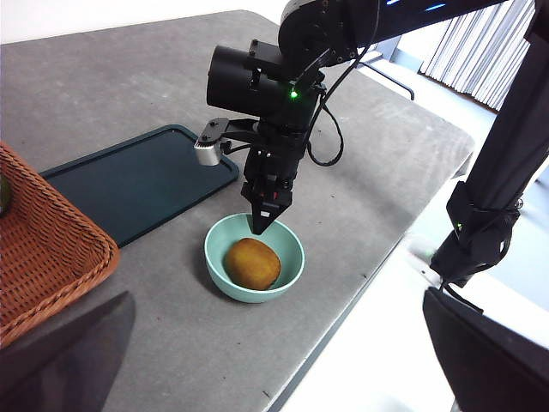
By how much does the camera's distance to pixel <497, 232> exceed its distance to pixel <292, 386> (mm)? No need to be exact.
86
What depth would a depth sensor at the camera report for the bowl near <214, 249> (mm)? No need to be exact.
481
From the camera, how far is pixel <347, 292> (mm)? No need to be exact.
524
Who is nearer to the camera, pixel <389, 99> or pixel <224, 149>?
pixel <224, 149>
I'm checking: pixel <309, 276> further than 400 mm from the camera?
yes
